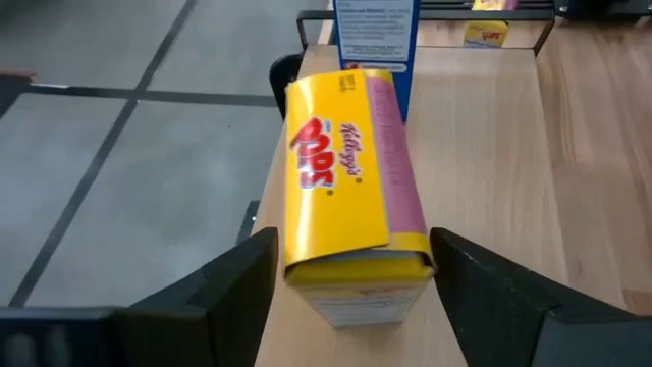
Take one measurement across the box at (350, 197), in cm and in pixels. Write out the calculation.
Physical size: about 3.6 cm
Opposite edges: (286, 203), (417, 192)
Size in the image = sqrt((417 - 286)^2 + (203 - 192)^2) = 131 px
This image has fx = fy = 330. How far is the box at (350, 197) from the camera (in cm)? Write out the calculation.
Depth = focal length * physical size / size in the image = 330 * 3.6 / 131 = 9.1 cm
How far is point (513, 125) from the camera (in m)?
0.239
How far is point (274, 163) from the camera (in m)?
0.248
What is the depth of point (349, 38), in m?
0.177
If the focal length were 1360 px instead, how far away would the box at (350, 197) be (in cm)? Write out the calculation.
Depth = focal length * physical size / size in the image = 1360 * 3.6 / 131 = 37.4 cm
